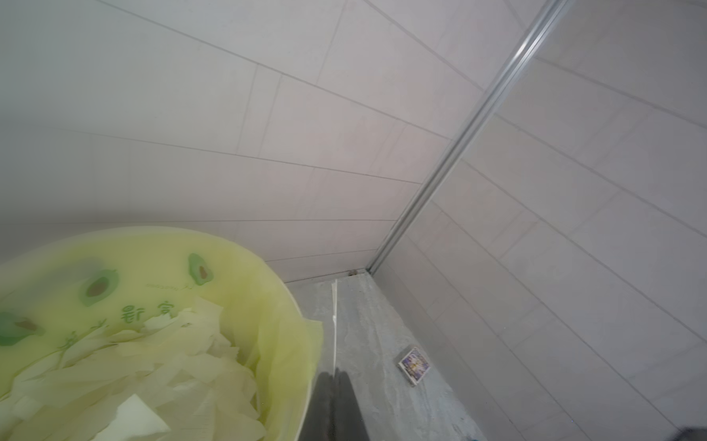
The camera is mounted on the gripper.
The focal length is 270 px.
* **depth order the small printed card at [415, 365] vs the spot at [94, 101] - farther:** The small printed card at [415, 365]
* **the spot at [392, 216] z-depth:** 80.0 cm
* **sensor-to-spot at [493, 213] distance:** 67.7 cm
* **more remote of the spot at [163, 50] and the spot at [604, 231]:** The spot at [604, 231]
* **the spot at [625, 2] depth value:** 52.7 cm
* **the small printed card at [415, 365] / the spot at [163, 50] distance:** 75.5 cm
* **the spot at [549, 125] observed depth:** 60.0 cm
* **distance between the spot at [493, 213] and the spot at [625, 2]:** 40.6 cm
